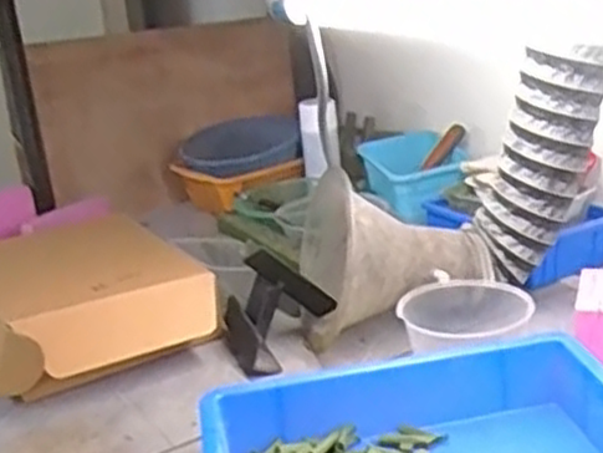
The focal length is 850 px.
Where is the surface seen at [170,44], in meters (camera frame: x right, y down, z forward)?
(-0.230, -0.321, 1.508)

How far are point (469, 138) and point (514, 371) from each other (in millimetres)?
638

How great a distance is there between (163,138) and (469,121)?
56.4 centimetres

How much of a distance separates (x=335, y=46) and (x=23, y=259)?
0.69 metres

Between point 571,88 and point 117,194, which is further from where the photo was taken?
point 117,194

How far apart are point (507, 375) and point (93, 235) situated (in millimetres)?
574

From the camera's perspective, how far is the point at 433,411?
0.85m

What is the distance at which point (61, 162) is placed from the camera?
1465mm

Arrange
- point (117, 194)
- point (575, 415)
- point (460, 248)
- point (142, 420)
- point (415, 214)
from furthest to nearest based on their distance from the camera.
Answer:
point (117, 194) → point (415, 214) → point (460, 248) → point (142, 420) → point (575, 415)

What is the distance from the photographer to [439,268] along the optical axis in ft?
3.31

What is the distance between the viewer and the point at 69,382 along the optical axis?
3.195 ft

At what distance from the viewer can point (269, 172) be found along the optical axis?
58.93 inches

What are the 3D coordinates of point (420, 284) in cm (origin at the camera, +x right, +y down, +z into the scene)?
(14.0, 6.8, 100.0)

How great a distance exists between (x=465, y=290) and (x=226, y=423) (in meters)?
0.37

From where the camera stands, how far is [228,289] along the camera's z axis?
43.36 inches

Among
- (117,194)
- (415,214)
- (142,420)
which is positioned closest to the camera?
(142,420)

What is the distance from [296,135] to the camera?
1508 millimetres

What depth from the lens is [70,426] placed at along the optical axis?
927 millimetres

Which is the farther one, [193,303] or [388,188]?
[388,188]

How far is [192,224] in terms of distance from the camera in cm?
172.7

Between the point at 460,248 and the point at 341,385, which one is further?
the point at 460,248

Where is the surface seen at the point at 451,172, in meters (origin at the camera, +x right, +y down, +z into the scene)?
(0.231, -0.083, 1.307)

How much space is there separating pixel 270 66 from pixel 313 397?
1029 millimetres
